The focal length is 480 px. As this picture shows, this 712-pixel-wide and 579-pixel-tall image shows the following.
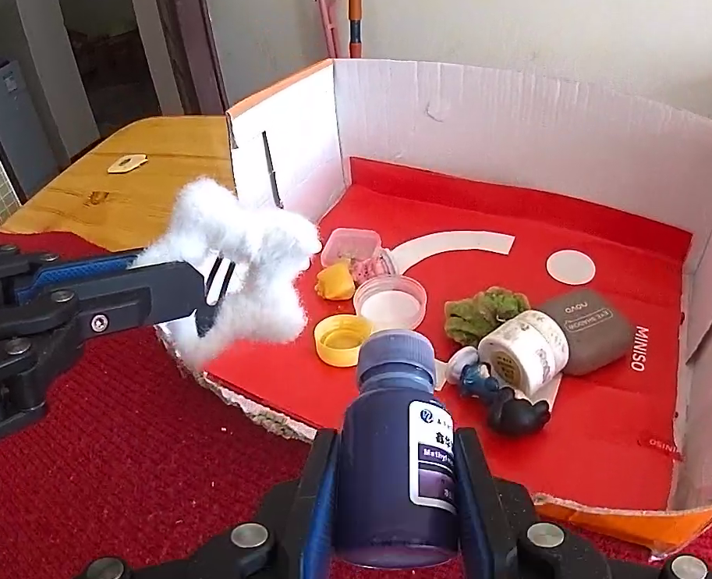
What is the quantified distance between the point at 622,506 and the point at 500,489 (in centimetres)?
12.0

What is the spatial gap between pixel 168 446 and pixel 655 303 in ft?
0.964

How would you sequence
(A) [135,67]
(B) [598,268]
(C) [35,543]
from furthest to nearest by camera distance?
(A) [135,67], (B) [598,268], (C) [35,543]

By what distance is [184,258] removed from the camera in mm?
148

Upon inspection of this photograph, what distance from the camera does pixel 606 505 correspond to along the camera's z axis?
0.165 metres

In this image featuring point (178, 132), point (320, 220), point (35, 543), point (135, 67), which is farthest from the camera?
point (135, 67)

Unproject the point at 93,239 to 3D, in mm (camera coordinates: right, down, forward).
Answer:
(-249, -50, 406)

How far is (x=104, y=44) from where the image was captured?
10.557 feet

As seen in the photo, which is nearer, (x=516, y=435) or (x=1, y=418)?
(x=1, y=418)

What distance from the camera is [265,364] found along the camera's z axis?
254 millimetres

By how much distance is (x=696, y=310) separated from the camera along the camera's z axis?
0.765 feet

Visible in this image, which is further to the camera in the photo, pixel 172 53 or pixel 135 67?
pixel 135 67

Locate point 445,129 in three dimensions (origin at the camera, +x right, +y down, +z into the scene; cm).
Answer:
(6.0, -11.2, 31.7)

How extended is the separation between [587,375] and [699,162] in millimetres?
150

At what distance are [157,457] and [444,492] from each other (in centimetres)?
18.7

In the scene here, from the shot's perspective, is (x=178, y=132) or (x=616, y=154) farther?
(x=178, y=132)

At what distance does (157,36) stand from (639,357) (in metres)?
1.894

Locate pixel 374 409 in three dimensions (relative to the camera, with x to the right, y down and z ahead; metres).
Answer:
(0.004, 0.027, 0.107)

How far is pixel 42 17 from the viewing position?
1.891 m

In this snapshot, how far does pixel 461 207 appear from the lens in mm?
342

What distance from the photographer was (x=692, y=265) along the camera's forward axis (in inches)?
10.44

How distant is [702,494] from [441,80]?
281 millimetres

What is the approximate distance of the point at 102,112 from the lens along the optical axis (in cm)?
278.7
